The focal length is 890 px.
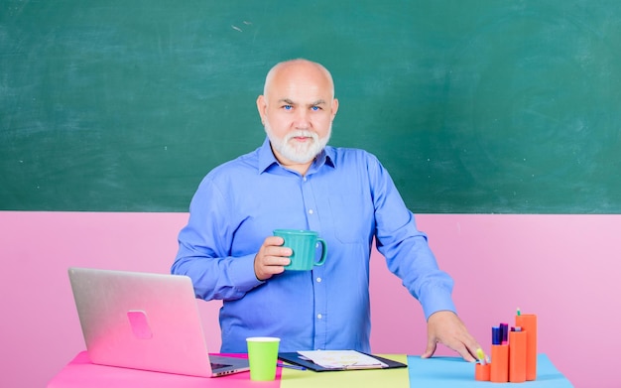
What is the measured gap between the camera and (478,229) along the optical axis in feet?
11.2

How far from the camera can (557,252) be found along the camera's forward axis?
3395 millimetres

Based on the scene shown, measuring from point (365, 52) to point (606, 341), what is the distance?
144cm

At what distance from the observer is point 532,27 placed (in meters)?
3.38

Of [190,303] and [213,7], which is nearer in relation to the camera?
[190,303]

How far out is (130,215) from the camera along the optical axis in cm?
349

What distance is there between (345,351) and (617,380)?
67.5 inches

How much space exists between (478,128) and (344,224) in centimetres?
101

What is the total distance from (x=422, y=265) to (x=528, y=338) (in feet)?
2.14

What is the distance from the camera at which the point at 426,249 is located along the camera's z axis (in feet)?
8.25

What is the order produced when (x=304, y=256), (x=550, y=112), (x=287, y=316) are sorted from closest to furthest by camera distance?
(x=304, y=256)
(x=287, y=316)
(x=550, y=112)

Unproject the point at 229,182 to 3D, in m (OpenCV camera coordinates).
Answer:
(-0.24, -0.04, 2.65)

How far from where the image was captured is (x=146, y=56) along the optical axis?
11.4 ft

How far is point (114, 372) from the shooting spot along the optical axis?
190 cm

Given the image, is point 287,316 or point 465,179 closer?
point 287,316

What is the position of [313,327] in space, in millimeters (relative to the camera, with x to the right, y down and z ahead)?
(10, 378, 2516)

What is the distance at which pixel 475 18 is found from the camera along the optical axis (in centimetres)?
339

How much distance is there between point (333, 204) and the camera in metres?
2.63

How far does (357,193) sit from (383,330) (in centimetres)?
96

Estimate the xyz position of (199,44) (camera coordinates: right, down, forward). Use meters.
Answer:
(-0.43, -0.58, 3.47)

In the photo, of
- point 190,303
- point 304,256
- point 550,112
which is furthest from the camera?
point 550,112

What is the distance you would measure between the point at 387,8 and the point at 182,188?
1058 millimetres

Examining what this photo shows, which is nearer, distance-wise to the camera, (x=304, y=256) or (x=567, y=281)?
(x=304, y=256)
